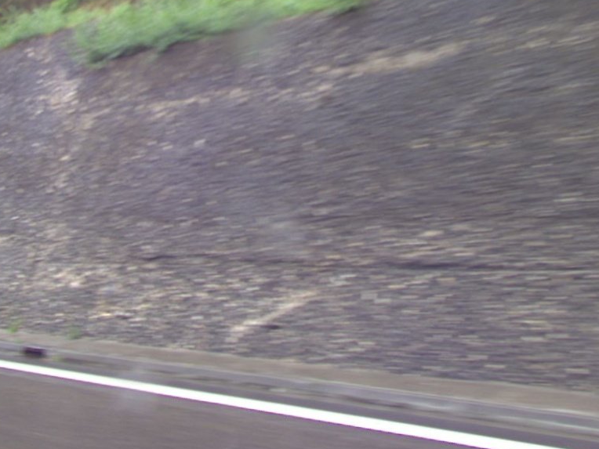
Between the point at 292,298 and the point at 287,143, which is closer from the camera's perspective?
the point at 292,298

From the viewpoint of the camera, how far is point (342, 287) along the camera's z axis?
8494 mm

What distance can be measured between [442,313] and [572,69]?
2.54m

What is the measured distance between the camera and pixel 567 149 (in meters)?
7.49

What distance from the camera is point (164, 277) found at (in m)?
10.0

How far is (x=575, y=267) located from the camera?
718 centimetres

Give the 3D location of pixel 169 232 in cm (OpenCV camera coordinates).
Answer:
(-171, 10, 1015)

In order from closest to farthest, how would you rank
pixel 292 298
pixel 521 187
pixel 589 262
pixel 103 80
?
1. pixel 589 262
2. pixel 521 187
3. pixel 292 298
4. pixel 103 80

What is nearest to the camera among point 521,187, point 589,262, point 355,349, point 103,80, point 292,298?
point 589,262

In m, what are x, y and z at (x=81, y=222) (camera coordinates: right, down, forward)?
(-3.25, -0.03, 11.34)

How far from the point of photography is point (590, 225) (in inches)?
285

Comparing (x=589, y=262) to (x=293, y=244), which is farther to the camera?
(x=293, y=244)

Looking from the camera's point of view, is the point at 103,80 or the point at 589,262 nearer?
the point at 589,262

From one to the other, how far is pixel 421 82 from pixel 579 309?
291 cm

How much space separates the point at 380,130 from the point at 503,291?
2243mm

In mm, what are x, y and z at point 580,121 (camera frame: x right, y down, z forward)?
(2530, -912, 7528)

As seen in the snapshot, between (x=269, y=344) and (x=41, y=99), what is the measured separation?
6.61 metres

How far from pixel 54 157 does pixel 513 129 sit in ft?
24.7

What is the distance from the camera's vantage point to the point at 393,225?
27.3ft

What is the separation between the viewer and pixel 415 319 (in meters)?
7.92

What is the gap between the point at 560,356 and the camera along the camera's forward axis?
23.2 feet

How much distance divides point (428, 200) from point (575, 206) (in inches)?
57.3

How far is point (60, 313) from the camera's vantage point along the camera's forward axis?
433 inches
